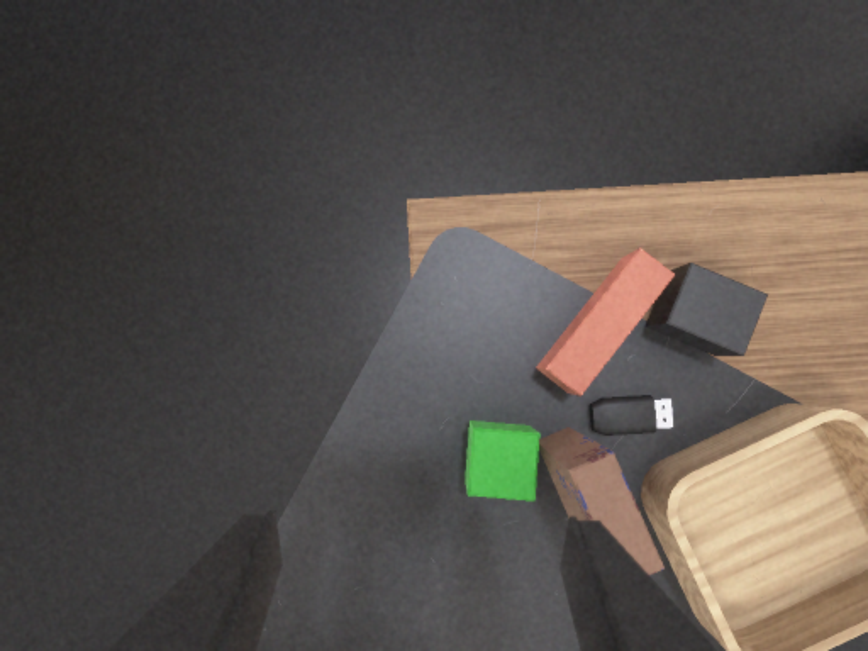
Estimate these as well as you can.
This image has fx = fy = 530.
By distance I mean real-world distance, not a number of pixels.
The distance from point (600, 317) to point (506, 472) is 0.083 m.
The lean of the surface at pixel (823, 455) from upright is 89 deg.
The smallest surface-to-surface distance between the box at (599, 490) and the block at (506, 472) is 0.004 m.
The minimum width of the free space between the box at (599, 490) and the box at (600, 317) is 0.017 m.
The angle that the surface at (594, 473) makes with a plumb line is 89 deg.
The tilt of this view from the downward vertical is 4 deg.
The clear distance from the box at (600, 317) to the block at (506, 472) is 0.025 m.
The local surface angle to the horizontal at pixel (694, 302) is 0 deg.
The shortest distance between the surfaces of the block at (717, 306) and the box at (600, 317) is 0.004 m.
